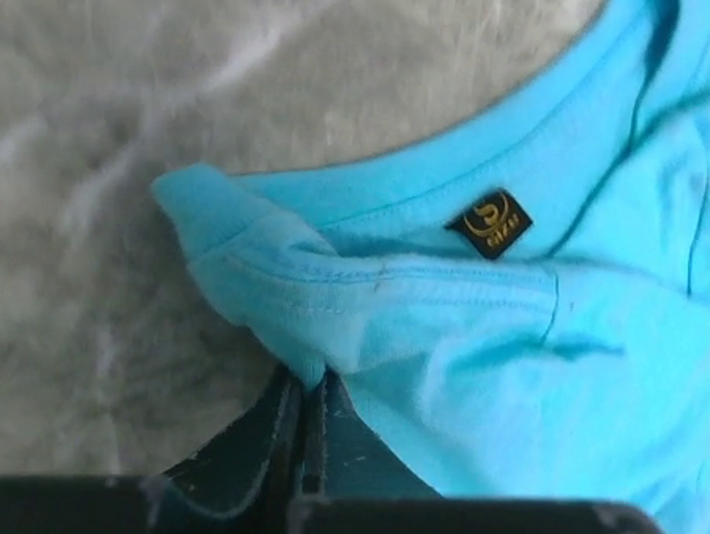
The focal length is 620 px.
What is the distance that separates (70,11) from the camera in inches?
4.20

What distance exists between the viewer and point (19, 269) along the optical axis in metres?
0.113

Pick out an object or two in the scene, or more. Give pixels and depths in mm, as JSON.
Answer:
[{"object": "label", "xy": [491, 221], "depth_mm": 167}]

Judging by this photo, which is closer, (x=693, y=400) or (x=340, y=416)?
(x=340, y=416)

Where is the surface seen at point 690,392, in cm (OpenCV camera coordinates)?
(13.1, 4.9, 24.2)

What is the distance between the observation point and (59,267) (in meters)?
0.117

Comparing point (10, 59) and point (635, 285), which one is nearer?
point (10, 59)

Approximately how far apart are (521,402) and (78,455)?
12.2 centimetres

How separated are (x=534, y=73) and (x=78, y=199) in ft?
0.394

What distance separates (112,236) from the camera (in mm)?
121

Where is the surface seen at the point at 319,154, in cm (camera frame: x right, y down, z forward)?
(-0.8, -2.5, 14.1)

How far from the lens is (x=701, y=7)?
0.185 meters

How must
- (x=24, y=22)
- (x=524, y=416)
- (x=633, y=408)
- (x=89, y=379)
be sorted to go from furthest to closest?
(x=633, y=408) → (x=524, y=416) → (x=89, y=379) → (x=24, y=22)

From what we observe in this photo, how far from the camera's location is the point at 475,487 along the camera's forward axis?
0.604 ft

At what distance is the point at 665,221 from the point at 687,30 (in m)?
0.059

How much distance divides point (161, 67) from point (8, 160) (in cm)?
3.2

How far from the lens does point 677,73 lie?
0.191 meters

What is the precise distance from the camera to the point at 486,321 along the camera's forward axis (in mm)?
169
